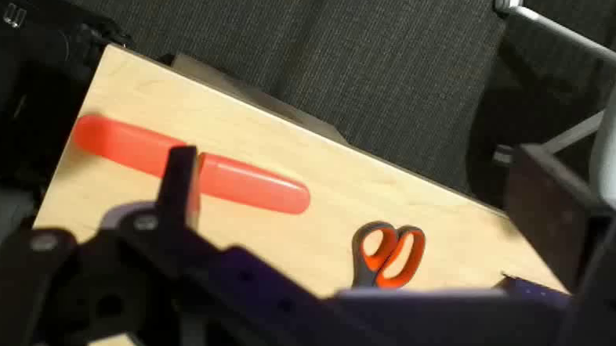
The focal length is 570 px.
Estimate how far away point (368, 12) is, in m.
1.357
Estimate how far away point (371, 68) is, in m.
1.393
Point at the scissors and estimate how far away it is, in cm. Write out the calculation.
Location: (373, 262)
Endpoints: (353, 255), (422, 255)
Apparent size = 422 − 353 = 69 px
True size ≈ 7.6 cm
Depth = focal length × true size ÷ apparent size = 570 × 7.6 ÷ 69 = 62.8 cm
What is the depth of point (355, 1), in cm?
135.0
